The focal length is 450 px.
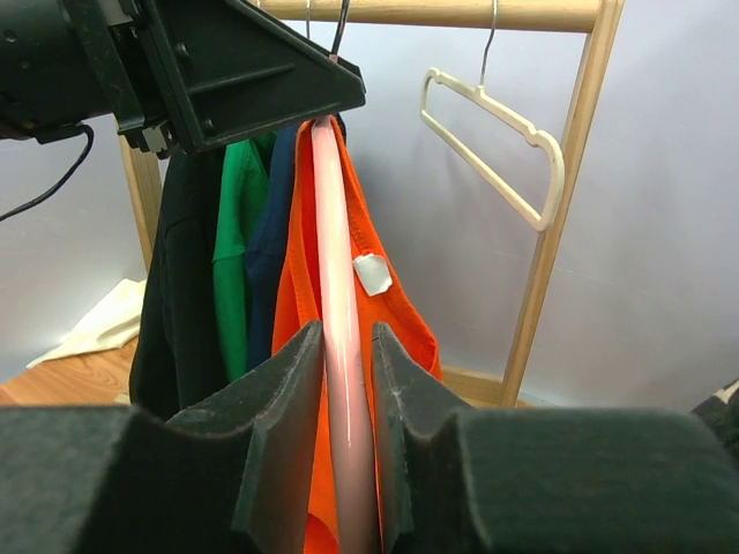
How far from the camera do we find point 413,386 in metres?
0.09

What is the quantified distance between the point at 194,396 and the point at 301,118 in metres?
0.26

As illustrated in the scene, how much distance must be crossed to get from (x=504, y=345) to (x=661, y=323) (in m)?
0.23

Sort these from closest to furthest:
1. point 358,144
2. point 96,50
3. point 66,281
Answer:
point 96,50 < point 358,144 < point 66,281

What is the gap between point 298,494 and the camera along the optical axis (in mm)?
101

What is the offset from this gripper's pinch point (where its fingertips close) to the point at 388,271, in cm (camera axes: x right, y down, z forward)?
(1.9, -2.1, 10.2)

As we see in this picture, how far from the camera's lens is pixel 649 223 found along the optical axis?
57.5cm

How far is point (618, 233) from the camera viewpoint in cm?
59.9

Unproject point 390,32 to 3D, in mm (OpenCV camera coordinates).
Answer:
(36, -348, 644)

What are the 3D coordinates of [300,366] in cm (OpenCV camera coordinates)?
(-1.5, 2.1, 10.4)

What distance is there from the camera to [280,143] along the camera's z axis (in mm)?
376

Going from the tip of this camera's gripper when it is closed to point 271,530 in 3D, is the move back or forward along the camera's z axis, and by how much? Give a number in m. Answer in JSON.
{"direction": "back", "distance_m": 0.075}

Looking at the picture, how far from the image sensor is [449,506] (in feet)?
0.13

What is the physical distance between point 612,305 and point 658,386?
0.14 meters

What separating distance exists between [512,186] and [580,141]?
233mm

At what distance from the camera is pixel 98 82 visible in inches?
6.94

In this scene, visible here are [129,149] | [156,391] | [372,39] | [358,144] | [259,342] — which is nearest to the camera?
[259,342]

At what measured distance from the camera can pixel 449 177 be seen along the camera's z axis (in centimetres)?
68.8

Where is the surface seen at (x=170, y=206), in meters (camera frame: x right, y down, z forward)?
(-0.154, -0.054, 0.352)

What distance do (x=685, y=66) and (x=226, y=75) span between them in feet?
1.76

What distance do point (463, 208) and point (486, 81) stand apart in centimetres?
18.5

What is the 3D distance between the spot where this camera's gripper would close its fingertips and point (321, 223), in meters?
0.04

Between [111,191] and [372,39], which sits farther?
[111,191]

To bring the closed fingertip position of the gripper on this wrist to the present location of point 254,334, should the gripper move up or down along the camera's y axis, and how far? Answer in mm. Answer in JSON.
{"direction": "down", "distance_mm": 28}

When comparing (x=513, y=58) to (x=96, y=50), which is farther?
(x=513, y=58)

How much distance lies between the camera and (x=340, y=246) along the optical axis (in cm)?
16.1

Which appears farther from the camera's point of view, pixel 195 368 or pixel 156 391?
pixel 156 391
